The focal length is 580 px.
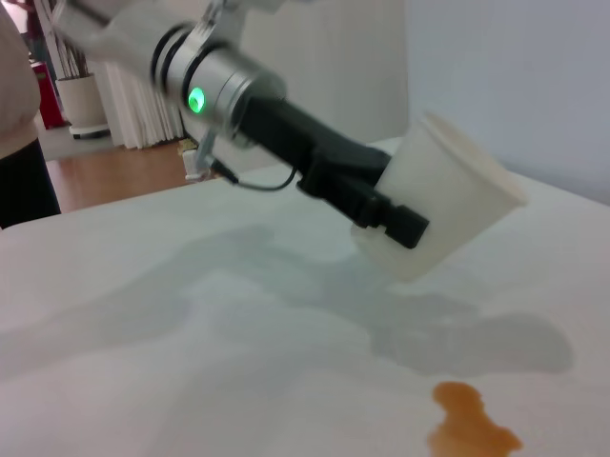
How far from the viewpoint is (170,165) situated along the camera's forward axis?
2911mm

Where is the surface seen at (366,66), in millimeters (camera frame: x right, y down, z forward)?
(120, -360, 1267)

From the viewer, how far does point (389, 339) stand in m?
0.410

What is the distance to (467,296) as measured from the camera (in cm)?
44.9

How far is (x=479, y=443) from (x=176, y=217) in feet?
1.530

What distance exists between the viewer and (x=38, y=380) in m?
0.417

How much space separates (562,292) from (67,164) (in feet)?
10.103

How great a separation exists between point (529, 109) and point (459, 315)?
1.016 feet

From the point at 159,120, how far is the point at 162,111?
0.052 metres

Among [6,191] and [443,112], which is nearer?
[443,112]

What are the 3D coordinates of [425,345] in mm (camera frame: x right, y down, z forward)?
(79, 79, 400)

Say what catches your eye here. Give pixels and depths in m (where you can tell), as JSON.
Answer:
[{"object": "person", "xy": [16, 113]}, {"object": "blotch", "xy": [472, 426], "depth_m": 0.327}, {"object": "wooden floor", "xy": [113, 170], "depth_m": 2.903}]

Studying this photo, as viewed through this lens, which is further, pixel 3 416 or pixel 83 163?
pixel 83 163

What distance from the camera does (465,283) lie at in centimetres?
46.7

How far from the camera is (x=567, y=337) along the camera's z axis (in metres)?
0.390

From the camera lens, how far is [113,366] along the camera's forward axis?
0.423 meters

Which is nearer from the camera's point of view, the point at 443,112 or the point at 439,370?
the point at 439,370

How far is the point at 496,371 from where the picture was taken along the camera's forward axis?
367 mm
